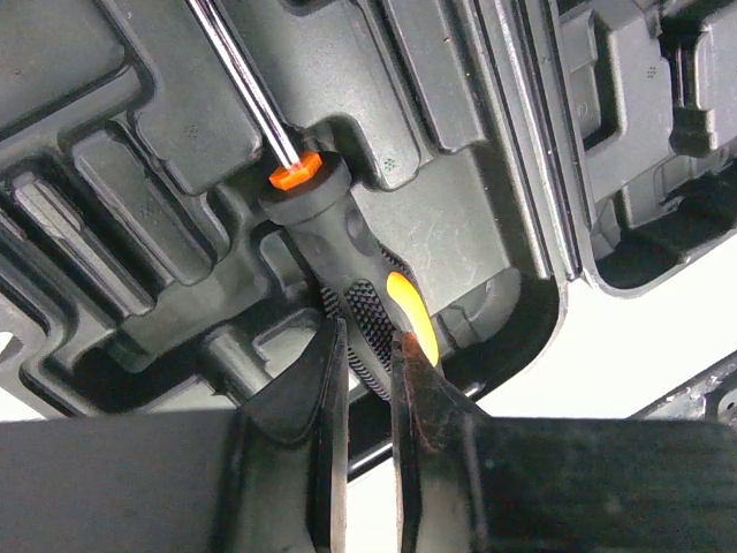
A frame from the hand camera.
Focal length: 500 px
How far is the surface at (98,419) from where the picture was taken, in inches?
Looks like 1.4 inches.

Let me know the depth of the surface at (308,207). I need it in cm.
About 12.5 centimetres.

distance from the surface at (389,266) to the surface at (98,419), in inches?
4.5 inches or so.

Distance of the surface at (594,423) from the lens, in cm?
It's roughly 3.4 centimetres from the lens.

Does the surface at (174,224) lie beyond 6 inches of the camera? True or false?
false

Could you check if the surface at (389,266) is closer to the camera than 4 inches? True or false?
false

